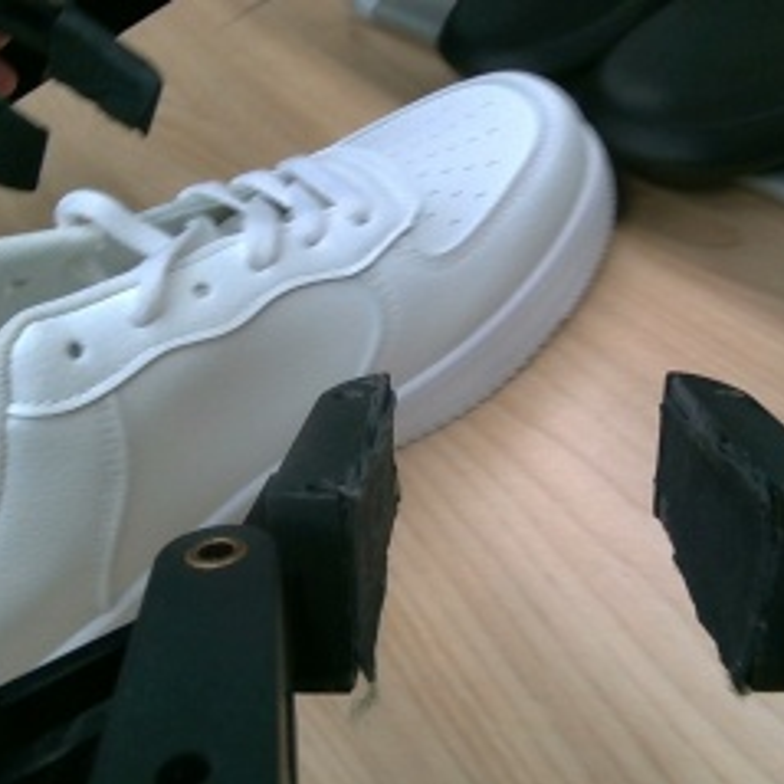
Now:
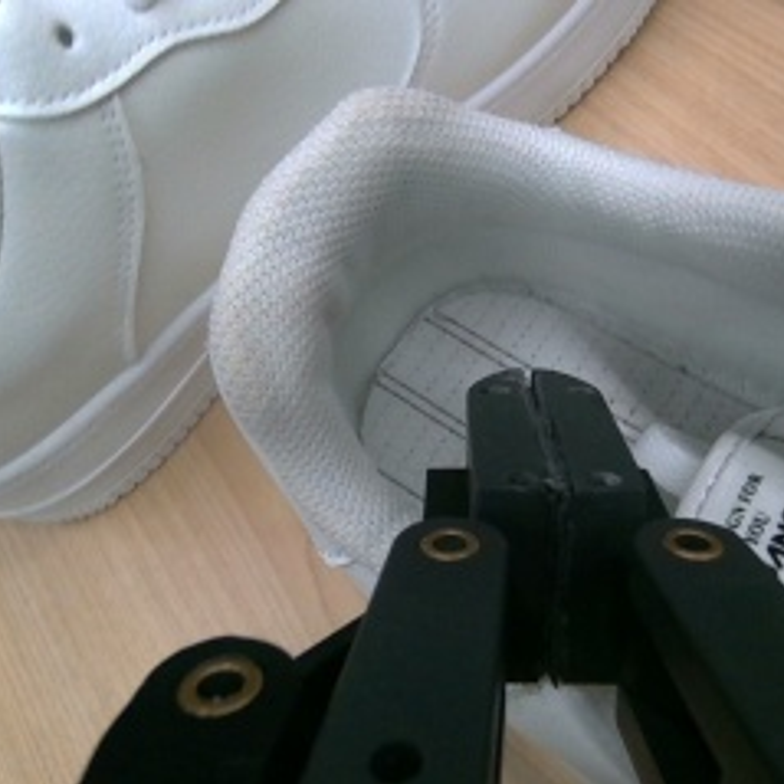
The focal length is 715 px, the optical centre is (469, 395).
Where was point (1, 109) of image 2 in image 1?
[13, 409]
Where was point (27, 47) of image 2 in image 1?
[42, 361]
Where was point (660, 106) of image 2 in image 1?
[597, 370]
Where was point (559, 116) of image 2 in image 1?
[507, 379]
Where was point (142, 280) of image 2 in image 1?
[120, 539]
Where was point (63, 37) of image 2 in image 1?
[73, 351]
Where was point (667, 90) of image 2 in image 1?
[602, 356]
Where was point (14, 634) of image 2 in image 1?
out of view
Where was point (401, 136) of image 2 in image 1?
hidden
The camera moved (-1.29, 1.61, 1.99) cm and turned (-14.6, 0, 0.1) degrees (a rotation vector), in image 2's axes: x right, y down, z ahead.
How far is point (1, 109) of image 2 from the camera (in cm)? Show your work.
In image 1: (13, 409)
Lens distortion: small
Without the rotation = (13, 409) rotated by (14.6, 0, -0.1) degrees = (0, 224)
Shift in y = 224 - 109 = 115 px
Pixels from centre = 224 - 395 = -171 px
Depth = (focal length * move down - pixels from centre * move ahead) / shift = (715 * 1.61 - (-171) * 1.99) / 115 = (1151.15 - (-340.29)) / 115 = 1491.44 / 115 = 13.0 cm
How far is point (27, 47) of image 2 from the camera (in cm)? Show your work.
In image 1: (42, 361)
Lens distortion: small
Without the rotation = (42, 361) rotated by (14.6, 0, -0.1) degrees = (22, 173)
Shift in y = 173 - 47 = 126 px
Pixels from centre = 173 - 395 = -222 px
Depth = (focal length * move down - pixels from centre * move ahead) / shift = (715 * 1.61 - (-222) * 1.99) / 126 = (1151.15 - (-441.78)) / 126 = 1592.93 / 126 = 12.6 cm
